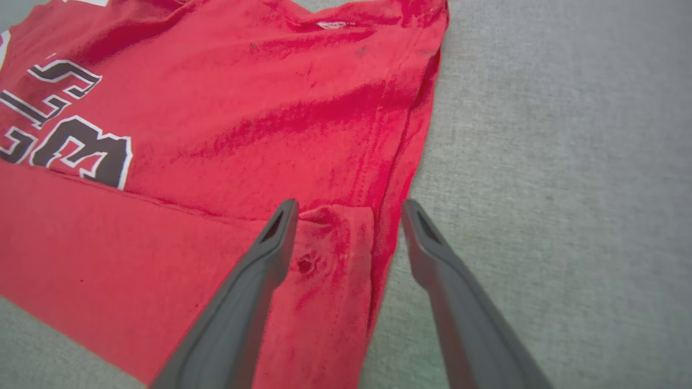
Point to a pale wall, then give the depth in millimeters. I can't tell, because I don't see any pale wall.
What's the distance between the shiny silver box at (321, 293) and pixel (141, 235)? I don't see a shiny silver box.
What's the depth of pixel (450, 172) in this frame? Approximately 129 mm
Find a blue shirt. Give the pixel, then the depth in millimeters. The camera can't see the blue shirt from here.
For this image, is the camera closer to pixel (480, 191) or not, when compared with the red shirt at (244, 108)? Yes
